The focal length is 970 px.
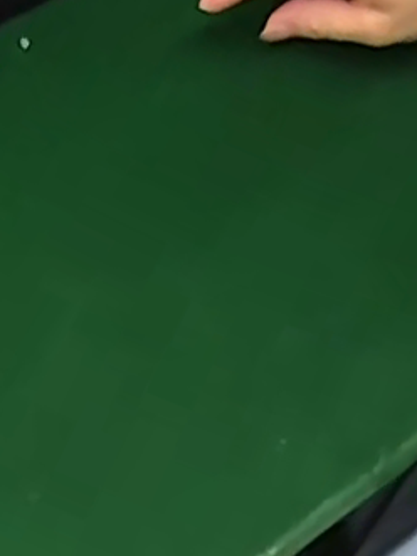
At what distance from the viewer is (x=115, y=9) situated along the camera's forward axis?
0.473 metres

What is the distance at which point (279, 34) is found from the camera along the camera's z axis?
45.5 cm

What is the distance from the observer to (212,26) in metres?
0.461

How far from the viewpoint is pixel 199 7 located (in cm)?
45.3

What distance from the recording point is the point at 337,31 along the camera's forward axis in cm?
44.7

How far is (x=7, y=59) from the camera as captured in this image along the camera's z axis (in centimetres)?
47.3

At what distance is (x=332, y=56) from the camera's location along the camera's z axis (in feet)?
1.506

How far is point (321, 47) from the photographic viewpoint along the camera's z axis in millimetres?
457
